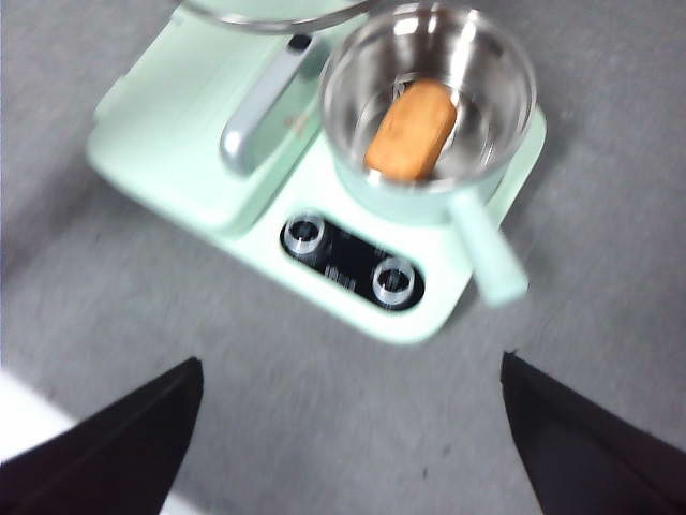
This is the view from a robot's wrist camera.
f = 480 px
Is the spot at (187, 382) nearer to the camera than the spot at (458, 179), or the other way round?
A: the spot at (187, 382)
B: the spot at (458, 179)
A
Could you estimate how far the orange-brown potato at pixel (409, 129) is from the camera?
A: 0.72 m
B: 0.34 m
B
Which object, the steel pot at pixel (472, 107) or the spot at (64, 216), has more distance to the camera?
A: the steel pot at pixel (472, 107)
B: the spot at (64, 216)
B
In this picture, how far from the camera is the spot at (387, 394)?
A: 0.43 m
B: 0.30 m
A
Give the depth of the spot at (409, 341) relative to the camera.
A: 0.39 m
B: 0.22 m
A
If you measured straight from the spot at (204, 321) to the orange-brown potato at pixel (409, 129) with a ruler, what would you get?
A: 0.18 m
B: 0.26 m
B
